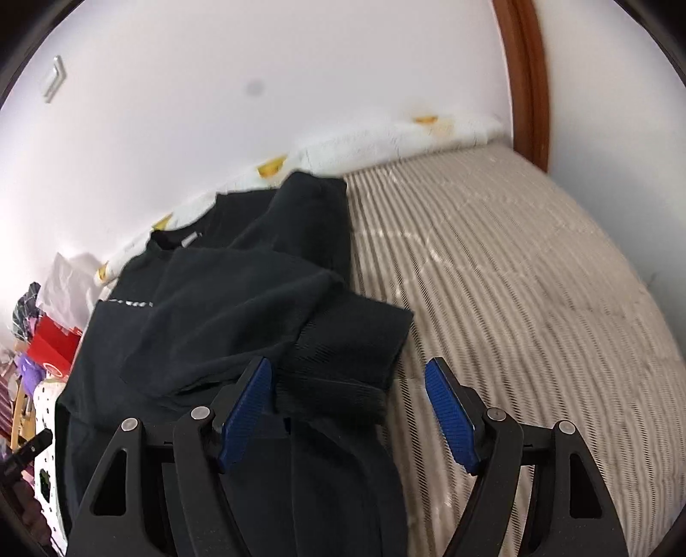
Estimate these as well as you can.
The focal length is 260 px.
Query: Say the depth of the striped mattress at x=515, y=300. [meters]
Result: The striped mattress at x=515, y=300 sits about 0.159 meters away.
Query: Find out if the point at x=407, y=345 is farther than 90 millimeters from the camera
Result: yes
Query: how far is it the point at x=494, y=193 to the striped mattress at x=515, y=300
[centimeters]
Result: About 14.1 centimeters apart.
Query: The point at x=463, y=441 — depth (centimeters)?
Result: It's 6.7 centimeters away.
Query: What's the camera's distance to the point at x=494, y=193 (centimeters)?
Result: 23.4 centimeters or so.
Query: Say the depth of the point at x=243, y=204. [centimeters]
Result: Maybe 34.5 centimeters.
